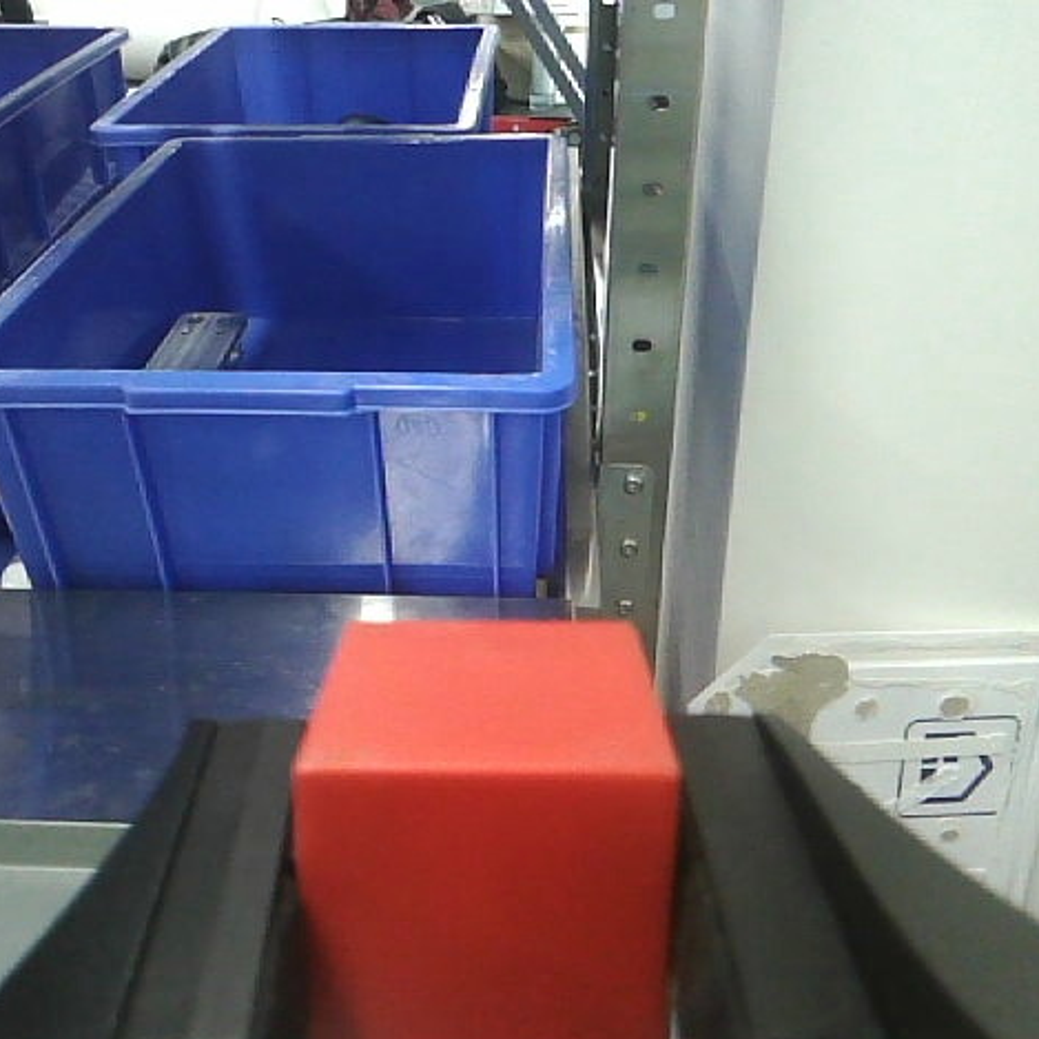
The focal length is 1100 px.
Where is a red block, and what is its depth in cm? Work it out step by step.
Pixel: (488, 809)
Endpoints: (293, 841), (676, 841)
Apparent size = 676 - 293 = 383 px
Actual size ~ 3.1 cm
Distance = focal length * actual size / apparent size = 1100 * 3.1 / 383 = 8.9 cm
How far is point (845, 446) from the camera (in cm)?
81.9
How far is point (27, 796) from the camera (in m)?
0.49
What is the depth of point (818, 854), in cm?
8.6
